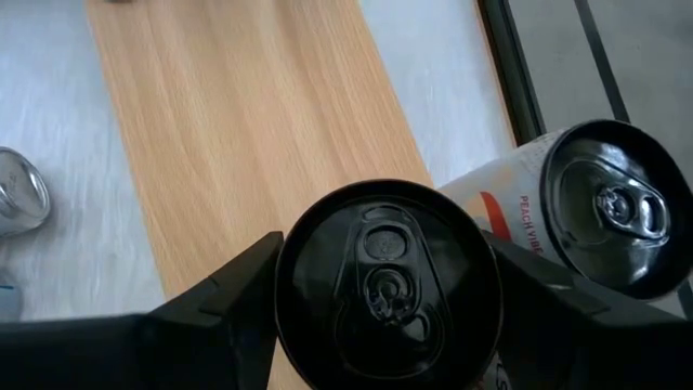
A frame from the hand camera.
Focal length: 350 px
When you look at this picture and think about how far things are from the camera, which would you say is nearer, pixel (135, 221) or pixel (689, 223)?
Pixel (689, 223).

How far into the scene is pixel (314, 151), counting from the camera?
255 millimetres.

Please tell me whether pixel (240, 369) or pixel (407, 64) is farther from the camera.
Pixel (407, 64).

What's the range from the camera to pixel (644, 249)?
102 millimetres.

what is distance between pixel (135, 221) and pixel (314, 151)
144 millimetres.

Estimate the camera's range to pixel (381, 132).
269 millimetres.

